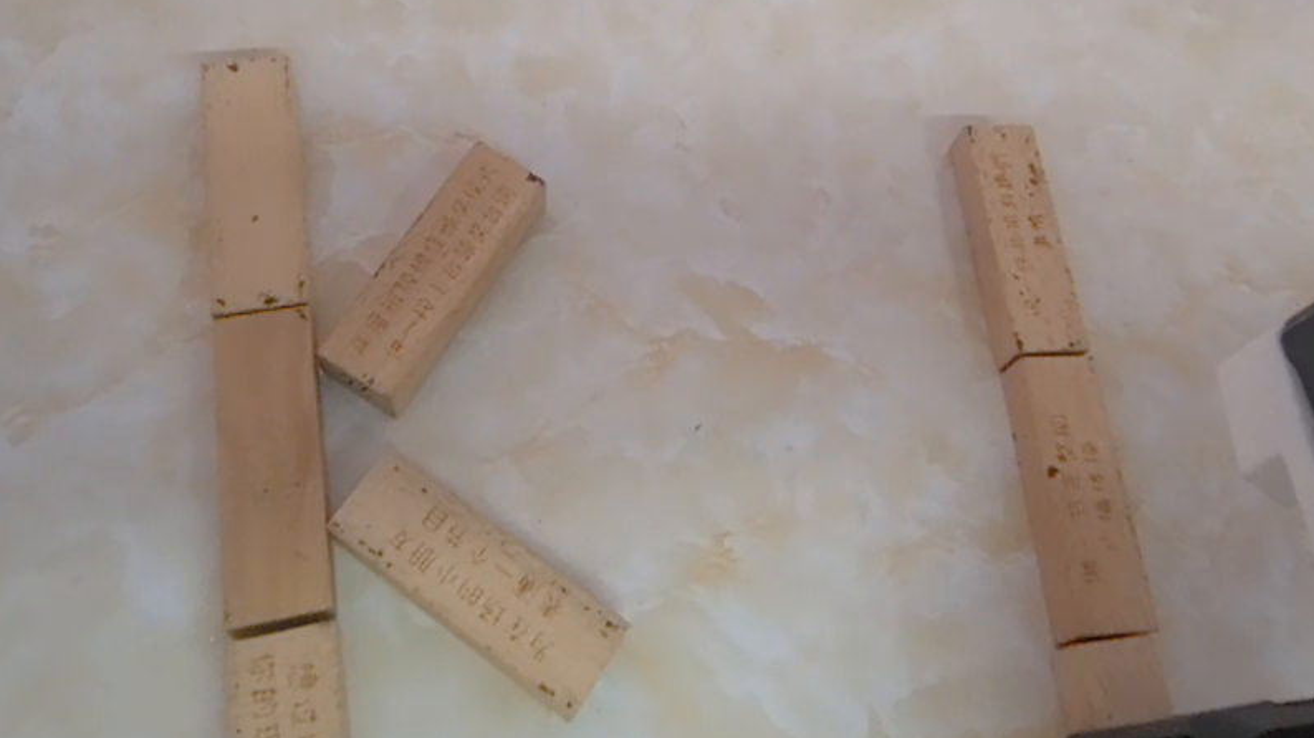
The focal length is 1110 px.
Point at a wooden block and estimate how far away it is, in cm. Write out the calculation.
Location: (260, 196)
Endpoints: (250, 52), (258, 310)
Apparent span = √((258 - 250)² + (310 - 52)²) = 258 px
Real span ≈ 7.6 cm
Depth = focal length · real span / apparent span = 1110 · 7.6 / 258 = 32.7 cm
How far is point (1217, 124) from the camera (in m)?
0.402
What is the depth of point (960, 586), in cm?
31.1
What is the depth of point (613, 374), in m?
0.319
